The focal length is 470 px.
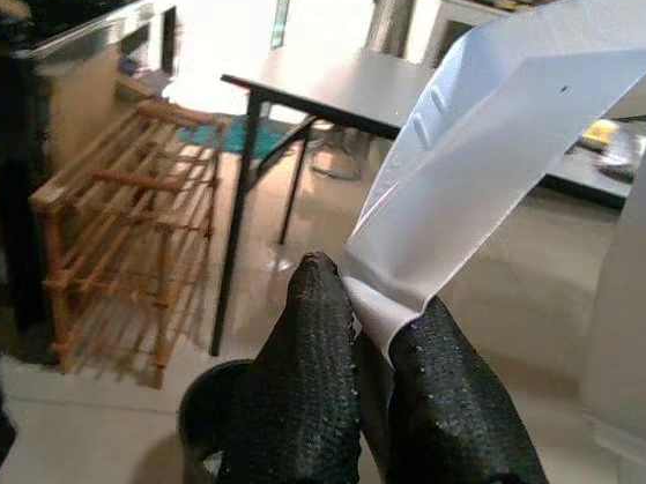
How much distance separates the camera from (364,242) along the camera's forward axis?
0.081 meters

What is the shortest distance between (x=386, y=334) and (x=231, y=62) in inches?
34.01

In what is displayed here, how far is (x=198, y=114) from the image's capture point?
1.176 m

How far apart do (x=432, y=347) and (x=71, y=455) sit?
1049mm

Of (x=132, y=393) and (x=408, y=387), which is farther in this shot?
(x=132, y=393)

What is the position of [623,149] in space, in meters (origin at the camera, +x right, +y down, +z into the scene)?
(0.520, -0.160, 0.791)

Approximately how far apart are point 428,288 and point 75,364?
1158mm

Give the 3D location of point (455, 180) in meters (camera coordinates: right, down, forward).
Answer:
(0.023, -0.010, 0.079)

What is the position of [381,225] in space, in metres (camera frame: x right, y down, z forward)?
(0.010, -0.003, 0.081)

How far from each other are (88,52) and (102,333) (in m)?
0.632

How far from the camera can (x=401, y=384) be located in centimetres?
6.4

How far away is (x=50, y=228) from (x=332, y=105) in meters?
0.553

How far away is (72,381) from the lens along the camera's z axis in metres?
1.006

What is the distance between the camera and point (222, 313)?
108.0 cm

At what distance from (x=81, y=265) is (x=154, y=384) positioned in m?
0.310

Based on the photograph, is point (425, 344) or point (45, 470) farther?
point (45, 470)

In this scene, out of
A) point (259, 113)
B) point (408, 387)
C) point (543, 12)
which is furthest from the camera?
point (259, 113)

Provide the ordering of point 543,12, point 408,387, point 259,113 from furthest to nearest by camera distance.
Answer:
point 259,113 > point 543,12 > point 408,387

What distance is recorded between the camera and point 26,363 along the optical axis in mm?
1015

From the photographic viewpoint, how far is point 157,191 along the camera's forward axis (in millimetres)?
888

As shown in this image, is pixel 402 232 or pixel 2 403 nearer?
pixel 402 232

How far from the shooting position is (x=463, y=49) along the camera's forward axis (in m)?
0.113

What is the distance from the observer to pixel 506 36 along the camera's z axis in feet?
0.338
